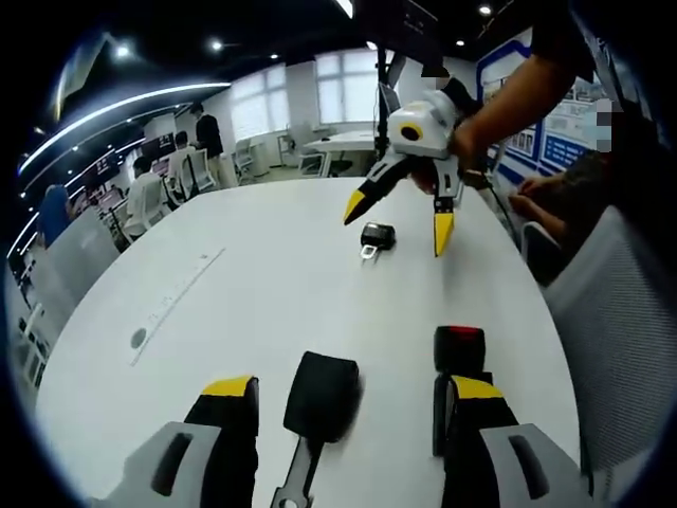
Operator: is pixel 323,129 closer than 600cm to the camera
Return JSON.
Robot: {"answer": true}
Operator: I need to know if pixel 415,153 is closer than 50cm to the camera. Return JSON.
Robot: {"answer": true}
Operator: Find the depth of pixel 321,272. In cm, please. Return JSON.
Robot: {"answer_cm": 31.9}
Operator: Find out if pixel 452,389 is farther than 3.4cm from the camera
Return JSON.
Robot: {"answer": true}
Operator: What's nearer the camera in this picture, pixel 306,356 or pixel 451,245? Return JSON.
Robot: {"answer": "pixel 306,356"}
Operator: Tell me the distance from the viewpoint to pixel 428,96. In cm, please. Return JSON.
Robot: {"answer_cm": 18.4}
